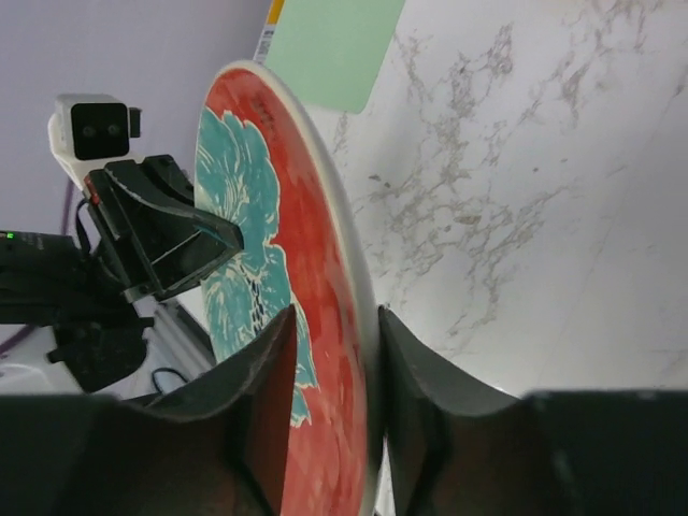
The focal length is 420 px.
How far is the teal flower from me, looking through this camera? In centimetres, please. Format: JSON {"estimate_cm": 25.9}
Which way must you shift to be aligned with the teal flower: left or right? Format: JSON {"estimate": "left"}
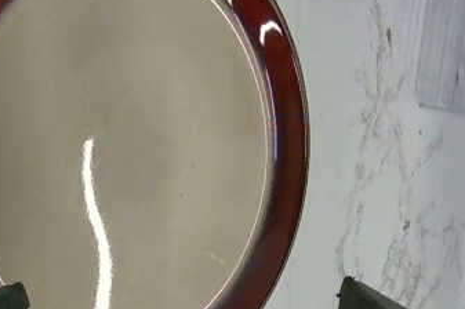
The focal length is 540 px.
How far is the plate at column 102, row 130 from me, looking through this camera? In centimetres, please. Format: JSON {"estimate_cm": 23.4}
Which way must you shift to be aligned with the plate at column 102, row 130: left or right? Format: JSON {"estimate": "left"}
